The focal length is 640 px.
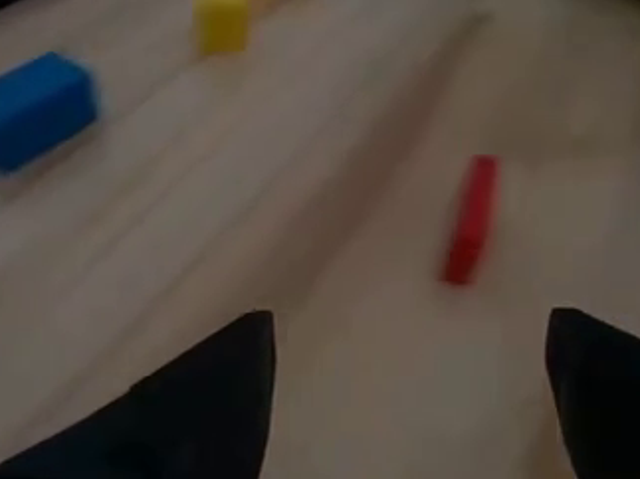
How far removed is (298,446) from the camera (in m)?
0.237

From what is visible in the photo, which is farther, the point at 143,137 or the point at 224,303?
the point at 143,137

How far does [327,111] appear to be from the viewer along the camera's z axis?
0.373 m

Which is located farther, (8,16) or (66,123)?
(8,16)

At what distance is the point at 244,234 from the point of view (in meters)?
0.303

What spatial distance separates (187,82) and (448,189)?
16.5 cm

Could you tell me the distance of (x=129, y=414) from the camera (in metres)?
0.070

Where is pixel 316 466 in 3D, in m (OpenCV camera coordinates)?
(-0.001, 0.082, 0.233)

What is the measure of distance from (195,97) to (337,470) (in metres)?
0.227

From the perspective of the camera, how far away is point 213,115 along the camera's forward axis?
36.0cm

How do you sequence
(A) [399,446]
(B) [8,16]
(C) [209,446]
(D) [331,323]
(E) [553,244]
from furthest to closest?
1. (B) [8,16]
2. (E) [553,244]
3. (D) [331,323]
4. (A) [399,446]
5. (C) [209,446]

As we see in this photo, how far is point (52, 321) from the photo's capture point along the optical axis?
263 millimetres

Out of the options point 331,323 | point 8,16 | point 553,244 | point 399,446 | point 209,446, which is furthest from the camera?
point 8,16

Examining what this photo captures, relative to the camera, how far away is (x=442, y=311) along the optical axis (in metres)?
0.284

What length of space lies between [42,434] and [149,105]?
0.192 m

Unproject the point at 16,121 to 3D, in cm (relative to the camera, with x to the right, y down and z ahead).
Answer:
(-14.0, -5.5, 30.4)

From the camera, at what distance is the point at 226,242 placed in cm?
29.9

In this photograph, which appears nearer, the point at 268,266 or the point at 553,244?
the point at 268,266

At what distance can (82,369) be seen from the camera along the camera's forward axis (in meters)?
0.251

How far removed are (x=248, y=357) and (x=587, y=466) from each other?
0.166 feet

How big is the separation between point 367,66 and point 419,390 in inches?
9.02

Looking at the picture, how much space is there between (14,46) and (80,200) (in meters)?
0.141

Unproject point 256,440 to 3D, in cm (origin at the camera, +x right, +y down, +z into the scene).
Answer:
(-0.9, 3.0, 9.5)
